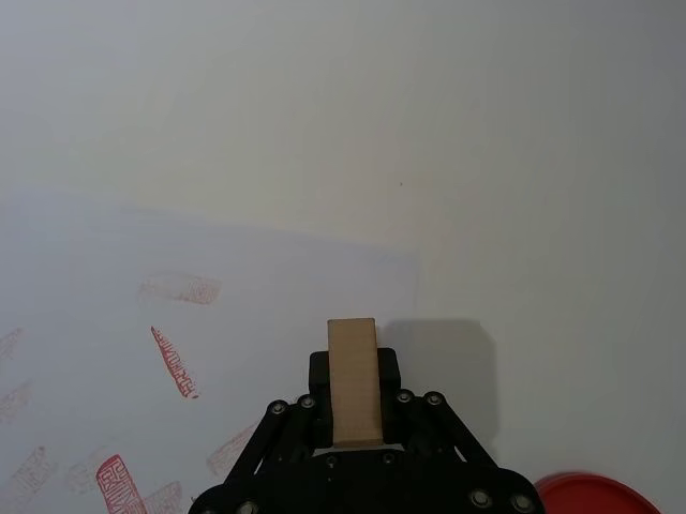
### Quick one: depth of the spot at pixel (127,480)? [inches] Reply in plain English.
In this image, the depth of the spot at pixel (127,480) is roughly 6.7 in.

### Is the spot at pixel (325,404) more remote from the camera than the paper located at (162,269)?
no

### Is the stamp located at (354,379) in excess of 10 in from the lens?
no

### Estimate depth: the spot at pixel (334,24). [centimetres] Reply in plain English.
From where the picture was taken, the spot at pixel (334,24) is about 22.9 cm away.

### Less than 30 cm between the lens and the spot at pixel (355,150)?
yes

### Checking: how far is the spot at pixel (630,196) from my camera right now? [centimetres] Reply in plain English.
In this image, the depth of the spot at pixel (630,196) is roughly 19.6 cm.

